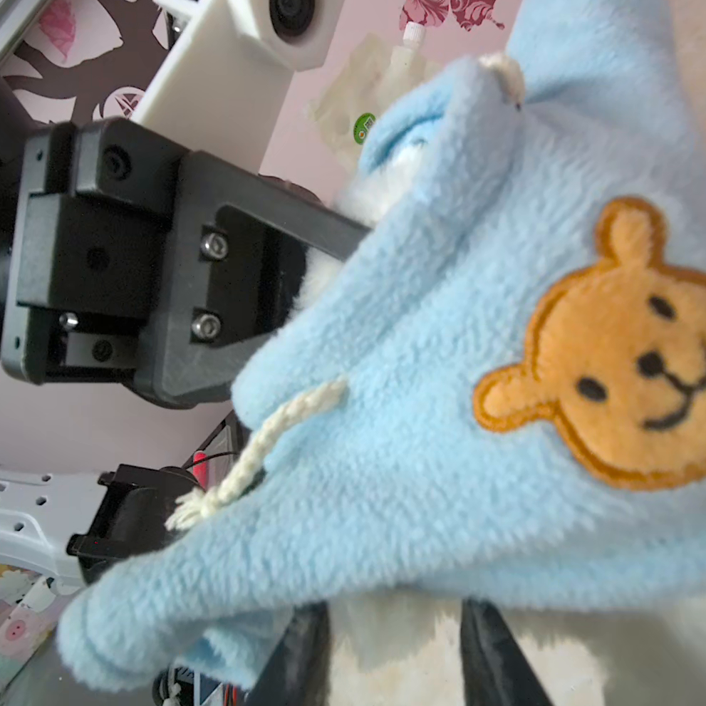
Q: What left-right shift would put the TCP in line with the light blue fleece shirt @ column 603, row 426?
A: The lateral shift required before the jaws line up with the light blue fleece shirt @ column 603, row 426 is 31 mm right.
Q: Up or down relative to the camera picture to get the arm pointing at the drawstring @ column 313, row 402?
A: Judging by the wrist camera, the tool tip reaches alignment with the drawstring @ column 313, row 402 by moving up.
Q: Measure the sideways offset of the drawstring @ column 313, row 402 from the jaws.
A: The lateral move that lines the hand up with the drawstring @ column 313, row 402 is 12 mm left.
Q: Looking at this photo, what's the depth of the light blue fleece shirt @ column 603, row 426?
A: The scene depth at the light blue fleece shirt @ column 603, row 426 is 67 mm.
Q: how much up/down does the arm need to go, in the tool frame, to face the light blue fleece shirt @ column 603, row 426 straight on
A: Viewed through the wrist-mounted camera, the light blue fleece shirt @ column 603, row 426 is displaced vertically from the gripper's boresight by 48 mm up.
